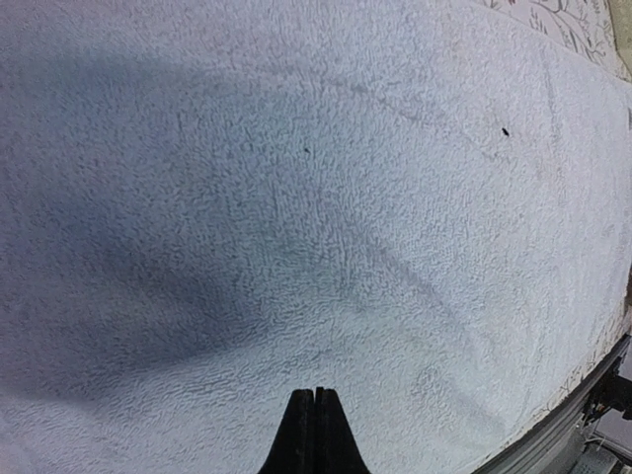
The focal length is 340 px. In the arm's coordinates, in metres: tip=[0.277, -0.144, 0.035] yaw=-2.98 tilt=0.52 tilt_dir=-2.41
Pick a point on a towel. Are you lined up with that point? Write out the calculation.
Towel: pixel (365, 199)
Spot straight below the gripper: (277, 355)
Gap right in the picture: about 0.039 m
Gap up in the picture: about 0.057 m
Picture right, in the arm's axes = (cos(yaw), sin(yaw)) = (cos(-2.98), sin(-2.98)) = (-0.987, -0.161)
Picture up, in the arm's axes = (-sin(yaw), cos(yaw)) = (0.161, -0.987)
Move = gap right * picture right + gap up * picture up = 0.039 * (-0.987, -0.161) + 0.057 * (0.161, -0.987) = (-0.029, -0.063) m
New position = tip + move = (0.277, -0.144) + (-0.029, -0.063) = (0.248, -0.207) m
Length of the move = sqrt((-0.029)^2 + (-0.063)^2) = 0.069 m
Lined up (within 0.02 m)? 0.069 >= 0.02, so no
